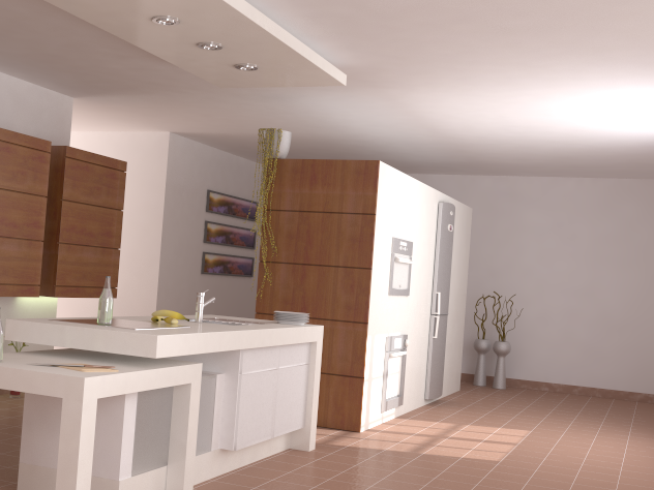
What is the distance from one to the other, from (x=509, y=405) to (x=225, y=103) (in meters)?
4.11

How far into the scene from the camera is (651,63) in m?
5.57

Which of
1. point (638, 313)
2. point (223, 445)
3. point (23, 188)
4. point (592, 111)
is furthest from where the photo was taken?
point (638, 313)

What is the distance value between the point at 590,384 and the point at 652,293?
1232 mm

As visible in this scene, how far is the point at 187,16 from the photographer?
15.0ft

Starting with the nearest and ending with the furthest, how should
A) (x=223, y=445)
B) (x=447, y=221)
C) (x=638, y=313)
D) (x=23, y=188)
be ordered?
(x=223, y=445) < (x=23, y=188) < (x=447, y=221) < (x=638, y=313)

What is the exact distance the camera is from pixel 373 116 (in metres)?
7.79

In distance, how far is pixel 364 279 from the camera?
678 cm

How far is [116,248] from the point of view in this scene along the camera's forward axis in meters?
7.88

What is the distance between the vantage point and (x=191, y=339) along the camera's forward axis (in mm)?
4220

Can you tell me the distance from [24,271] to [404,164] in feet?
17.4

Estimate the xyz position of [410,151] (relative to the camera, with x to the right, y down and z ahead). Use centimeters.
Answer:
(86, -98, 969)

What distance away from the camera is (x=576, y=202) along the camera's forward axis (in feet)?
35.8

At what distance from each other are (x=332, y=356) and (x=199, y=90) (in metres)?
2.30

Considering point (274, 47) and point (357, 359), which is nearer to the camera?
point (274, 47)

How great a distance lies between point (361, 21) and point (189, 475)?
2540 mm

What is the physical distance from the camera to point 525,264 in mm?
11069

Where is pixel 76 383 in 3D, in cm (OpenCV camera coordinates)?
(-97, 54, 348)

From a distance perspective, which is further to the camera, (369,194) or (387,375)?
(387,375)

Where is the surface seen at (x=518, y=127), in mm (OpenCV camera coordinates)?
(1609, -990, 7926)

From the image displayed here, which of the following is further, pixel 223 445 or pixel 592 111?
pixel 592 111

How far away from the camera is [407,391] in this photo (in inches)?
314

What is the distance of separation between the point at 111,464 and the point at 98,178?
4007 millimetres
